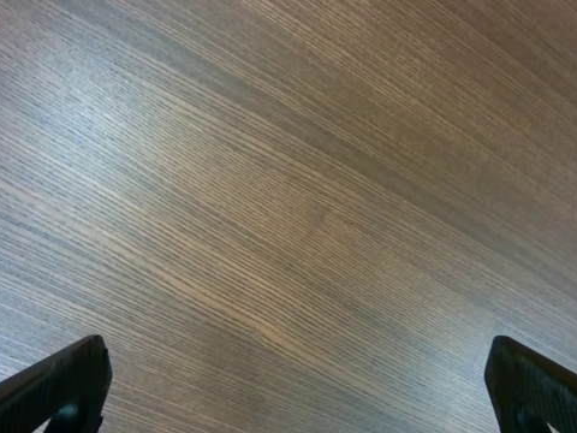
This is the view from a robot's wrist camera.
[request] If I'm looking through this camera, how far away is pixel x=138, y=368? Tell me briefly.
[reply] Pixel x=138, y=368 has a depth from the camera of 24cm.
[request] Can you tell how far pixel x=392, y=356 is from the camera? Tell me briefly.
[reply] Along the camera's viewing axis, pixel x=392, y=356 is 28cm out.
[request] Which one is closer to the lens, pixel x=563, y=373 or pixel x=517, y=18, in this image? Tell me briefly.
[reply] Comparing pixel x=563, y=373 with pixel x=517, y=18, the nearer to the camera is pixel x=563, y=373.
